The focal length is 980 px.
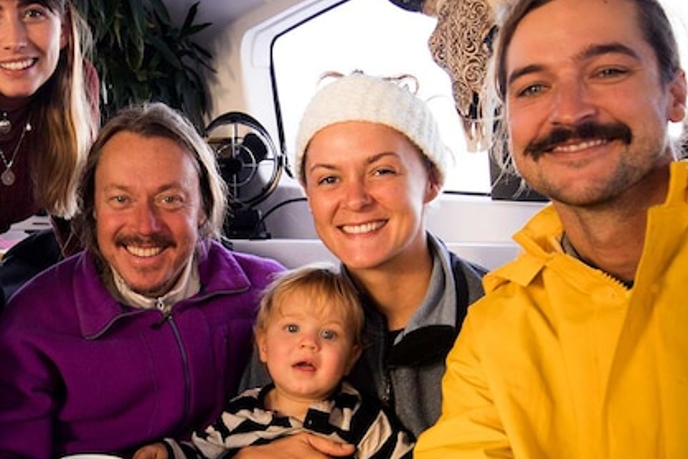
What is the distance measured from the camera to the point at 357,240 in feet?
6.77

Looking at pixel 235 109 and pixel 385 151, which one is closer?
pixel 385 151

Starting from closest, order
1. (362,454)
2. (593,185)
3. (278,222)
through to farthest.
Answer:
1. (593,185)
2. (362,454)
3. (278,222)

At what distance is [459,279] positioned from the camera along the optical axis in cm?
213

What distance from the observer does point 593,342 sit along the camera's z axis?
140 cm

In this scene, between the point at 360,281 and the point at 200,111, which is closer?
the point at 360,281

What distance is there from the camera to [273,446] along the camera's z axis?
6.22 ft

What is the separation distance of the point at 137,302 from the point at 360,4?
360cm

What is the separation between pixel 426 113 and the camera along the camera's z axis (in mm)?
2180

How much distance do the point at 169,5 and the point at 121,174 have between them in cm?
407

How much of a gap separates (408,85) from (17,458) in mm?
1148

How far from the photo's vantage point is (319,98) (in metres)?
2.16

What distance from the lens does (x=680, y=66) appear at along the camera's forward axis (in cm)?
173

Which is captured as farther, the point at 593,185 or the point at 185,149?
the point at 185,149

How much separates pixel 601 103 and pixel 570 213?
178 mm

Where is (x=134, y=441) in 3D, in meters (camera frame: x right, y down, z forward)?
(-0.45, 0.45, 2.05)

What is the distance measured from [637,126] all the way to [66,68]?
188 cm

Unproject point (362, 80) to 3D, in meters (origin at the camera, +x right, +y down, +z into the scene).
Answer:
(0.04, -0.31, 2.13)

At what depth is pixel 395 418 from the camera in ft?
6.54

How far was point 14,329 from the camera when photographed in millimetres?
2056

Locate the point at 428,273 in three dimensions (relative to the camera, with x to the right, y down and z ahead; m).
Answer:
(0.18, 0.10, 2.16)

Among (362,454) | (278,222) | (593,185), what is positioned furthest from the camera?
(278,222)

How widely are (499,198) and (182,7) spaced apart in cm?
258
